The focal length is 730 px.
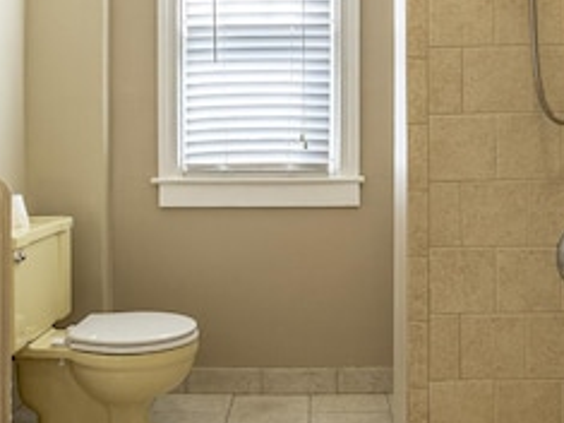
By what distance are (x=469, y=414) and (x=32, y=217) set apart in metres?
1.97

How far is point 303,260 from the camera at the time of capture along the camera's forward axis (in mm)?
3119

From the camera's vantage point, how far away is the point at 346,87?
10.0 feet

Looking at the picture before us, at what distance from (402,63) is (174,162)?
1.60 meters

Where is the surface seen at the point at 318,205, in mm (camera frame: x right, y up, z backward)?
(157, 31, -3088)

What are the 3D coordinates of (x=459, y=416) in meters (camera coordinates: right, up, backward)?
(0.42, -0.48, -1.73)

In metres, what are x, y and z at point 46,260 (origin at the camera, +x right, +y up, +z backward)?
(-0.85, -0.17, -2.69)

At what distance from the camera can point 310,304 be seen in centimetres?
313

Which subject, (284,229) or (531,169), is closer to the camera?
(531,169)

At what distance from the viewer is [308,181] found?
10.1ft

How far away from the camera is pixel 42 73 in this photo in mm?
3037

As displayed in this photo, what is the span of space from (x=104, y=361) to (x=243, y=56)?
4.59ft

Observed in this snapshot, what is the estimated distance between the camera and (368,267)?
311 centimetres

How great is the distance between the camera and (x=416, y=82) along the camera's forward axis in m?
1.68

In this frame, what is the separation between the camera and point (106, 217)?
307 centimetres

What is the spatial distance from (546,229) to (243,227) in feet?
5.34

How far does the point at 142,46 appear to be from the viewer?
10.2 feet

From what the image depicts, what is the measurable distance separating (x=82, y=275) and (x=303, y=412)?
106cm

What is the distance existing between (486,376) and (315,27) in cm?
180

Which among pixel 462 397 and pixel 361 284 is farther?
pixel 361 284

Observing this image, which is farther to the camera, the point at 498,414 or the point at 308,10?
the point at 308,10
